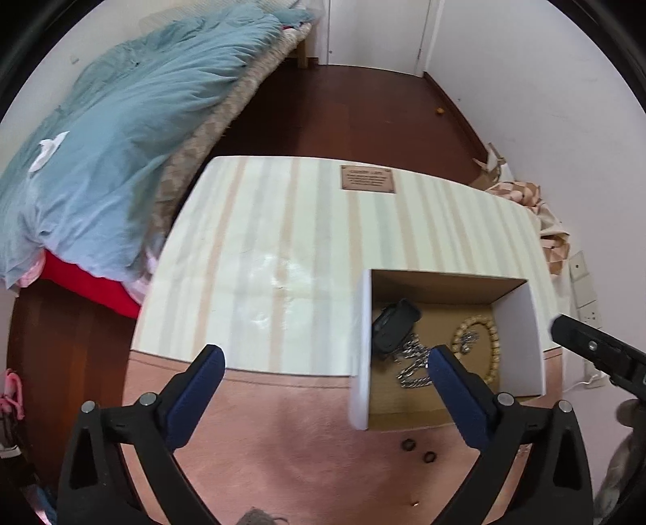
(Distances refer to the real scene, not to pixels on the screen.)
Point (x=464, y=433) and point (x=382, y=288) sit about 0.156 m from each other.
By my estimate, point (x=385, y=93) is 1.348 m from the camera.
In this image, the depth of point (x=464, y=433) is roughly 0.065 m.
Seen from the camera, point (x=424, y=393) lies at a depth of 0.209 m.
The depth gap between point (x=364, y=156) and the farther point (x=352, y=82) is 0.396 m.
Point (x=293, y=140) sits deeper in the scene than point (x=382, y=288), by 0.832 m.
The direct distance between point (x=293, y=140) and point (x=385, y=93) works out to 0.895 m.
